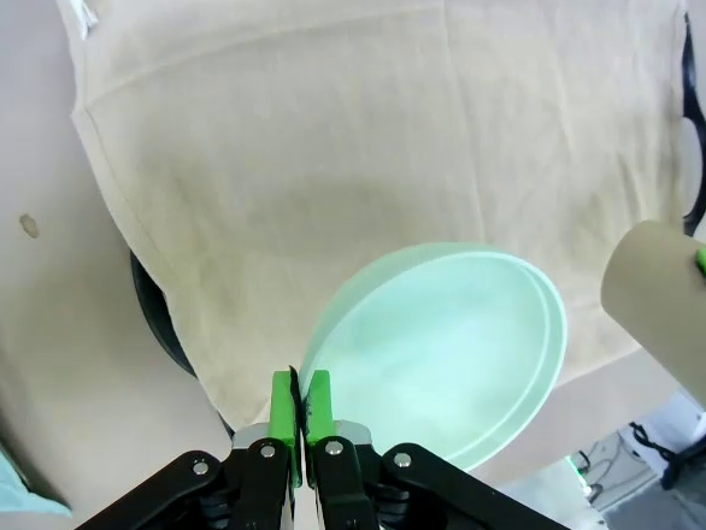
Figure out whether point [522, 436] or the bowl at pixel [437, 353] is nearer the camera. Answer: The bowl at pixel [437, 353].
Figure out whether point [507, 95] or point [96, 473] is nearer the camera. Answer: Point [507, 95].
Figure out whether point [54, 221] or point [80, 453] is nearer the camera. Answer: Point [54, 221].
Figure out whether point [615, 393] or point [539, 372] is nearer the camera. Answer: Point [539, 372].
